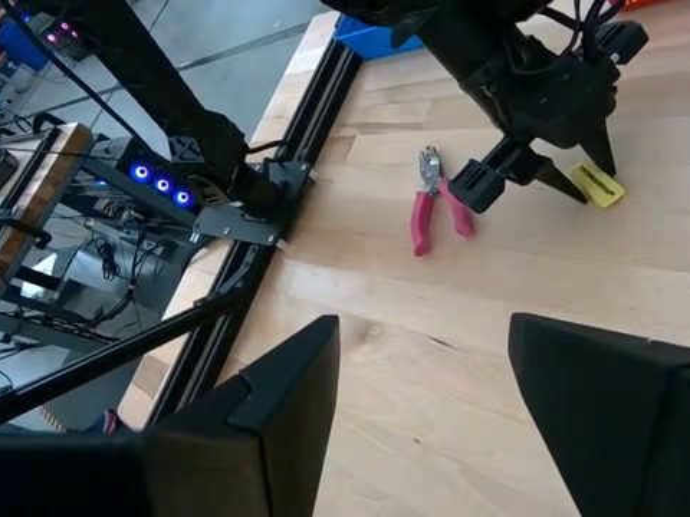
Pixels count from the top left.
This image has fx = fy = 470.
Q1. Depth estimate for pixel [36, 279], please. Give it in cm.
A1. 296.8 cm.

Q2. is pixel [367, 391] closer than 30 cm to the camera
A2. No.

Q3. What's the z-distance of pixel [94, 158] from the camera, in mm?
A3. 1702 mm.

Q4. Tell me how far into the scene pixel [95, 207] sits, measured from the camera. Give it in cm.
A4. 280.7 cm.

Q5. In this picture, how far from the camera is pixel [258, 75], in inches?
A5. 118.8 in.

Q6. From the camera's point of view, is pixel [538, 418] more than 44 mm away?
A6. Yes.

